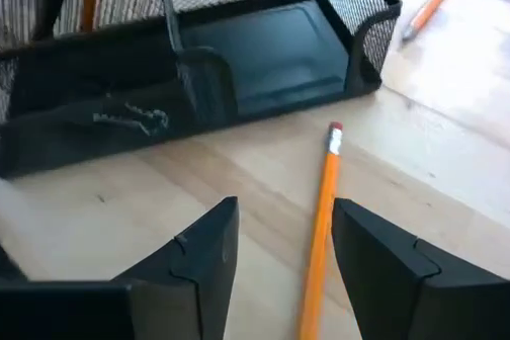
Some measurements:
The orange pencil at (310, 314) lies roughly 4 cm from the fingertips.
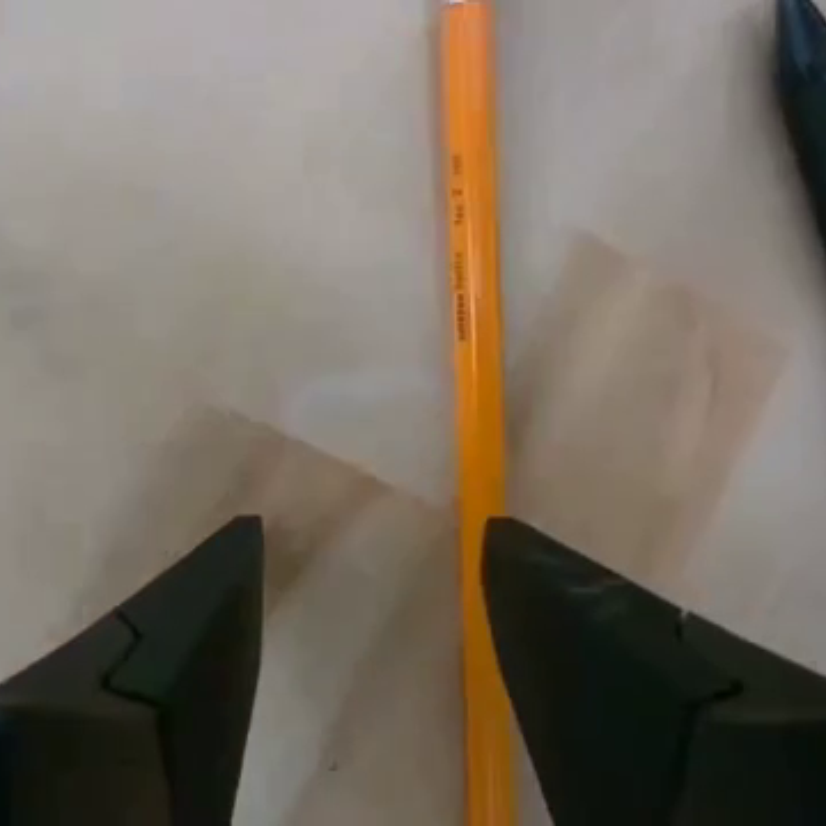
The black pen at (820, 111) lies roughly 10 cm from the fingertips.
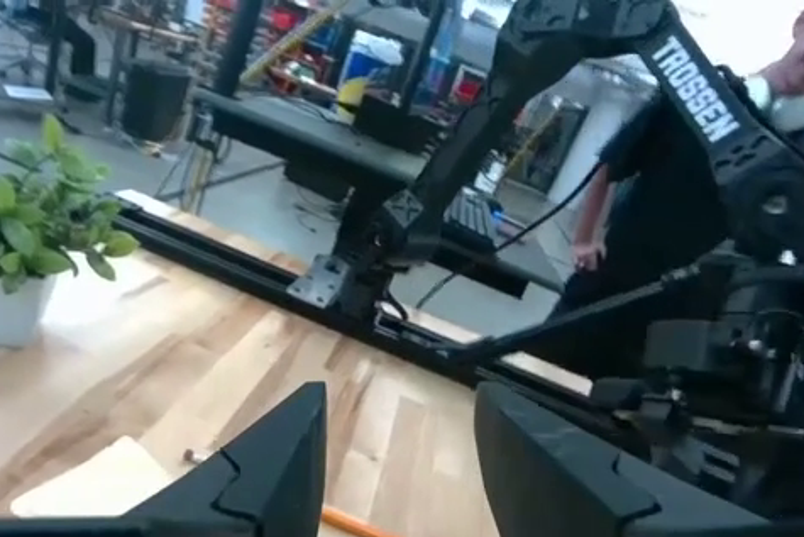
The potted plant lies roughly 36 cm from the fingertips.
